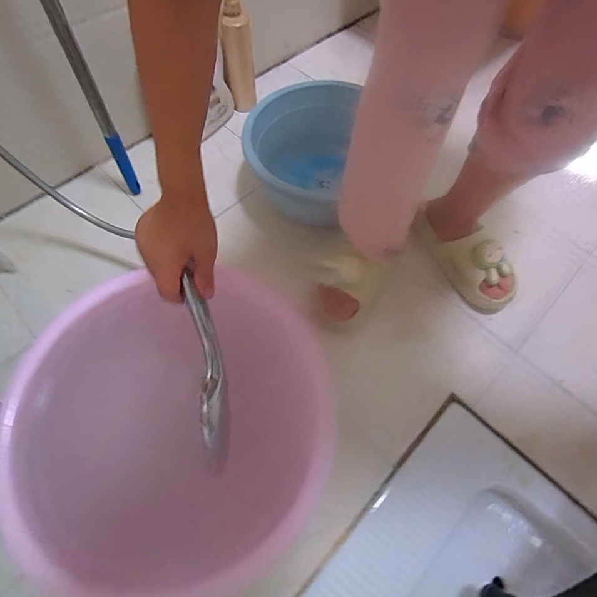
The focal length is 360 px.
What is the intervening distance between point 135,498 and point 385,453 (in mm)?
366

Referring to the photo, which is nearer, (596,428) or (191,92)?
(191,92)

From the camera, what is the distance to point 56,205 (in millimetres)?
767

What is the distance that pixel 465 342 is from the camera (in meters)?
0.67

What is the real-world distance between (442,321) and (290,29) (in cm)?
92.0

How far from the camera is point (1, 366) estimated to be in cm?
60.8

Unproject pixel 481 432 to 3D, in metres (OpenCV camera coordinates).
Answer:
(0.296, 0.215, 0.608)

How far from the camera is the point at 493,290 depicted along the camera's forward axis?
0.66m

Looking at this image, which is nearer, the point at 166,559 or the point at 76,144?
the point at 166,559

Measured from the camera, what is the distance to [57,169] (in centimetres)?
76.9

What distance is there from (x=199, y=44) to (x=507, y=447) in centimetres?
68.6

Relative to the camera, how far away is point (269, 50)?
1.00 m

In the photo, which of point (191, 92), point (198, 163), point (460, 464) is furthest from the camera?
point (460, 464)

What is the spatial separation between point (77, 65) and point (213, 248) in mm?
455

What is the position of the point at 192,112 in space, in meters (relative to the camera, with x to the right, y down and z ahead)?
(-0.100, -0.177, 0.333)

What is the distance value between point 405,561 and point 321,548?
0.12 metres

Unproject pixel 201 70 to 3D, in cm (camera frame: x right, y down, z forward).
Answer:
(-9.0, -21.0, 32.3)

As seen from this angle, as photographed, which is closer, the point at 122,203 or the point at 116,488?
the point at 116,488

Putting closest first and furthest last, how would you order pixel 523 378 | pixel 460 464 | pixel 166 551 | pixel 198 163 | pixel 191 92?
pixel 191 92, pixel 198 163, pixel 166 551, pixel 460 464, pixel 523 378

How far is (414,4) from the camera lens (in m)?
0.35

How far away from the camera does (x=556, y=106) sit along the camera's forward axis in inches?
15.22

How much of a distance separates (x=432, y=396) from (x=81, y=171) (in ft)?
2.90

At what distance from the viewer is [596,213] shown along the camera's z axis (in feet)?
2.69
